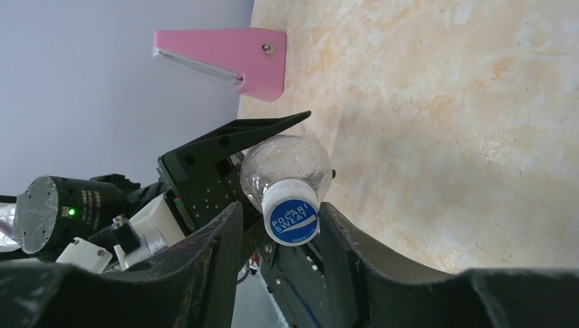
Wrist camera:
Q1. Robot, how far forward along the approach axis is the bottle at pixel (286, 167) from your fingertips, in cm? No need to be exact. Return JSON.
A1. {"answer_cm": 4}

